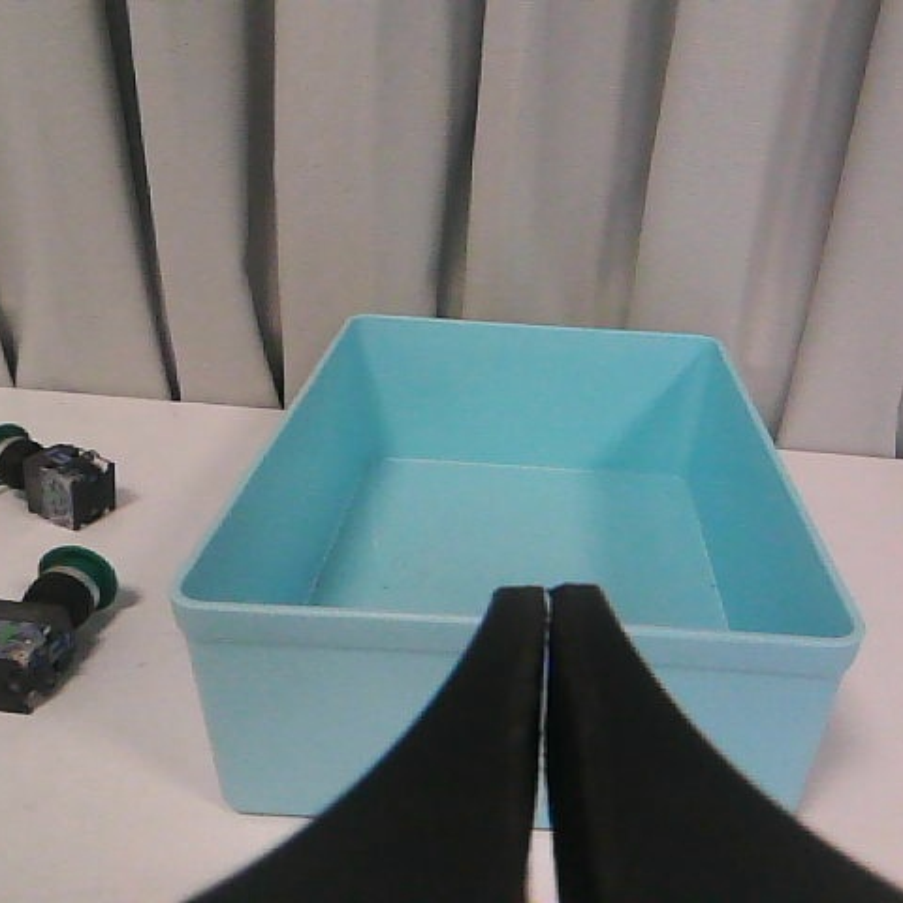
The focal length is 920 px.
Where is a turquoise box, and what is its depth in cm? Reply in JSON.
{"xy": [514, 567], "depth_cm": 51.2}
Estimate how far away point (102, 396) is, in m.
0.675
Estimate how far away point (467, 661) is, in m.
0.092
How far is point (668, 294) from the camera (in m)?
0.619
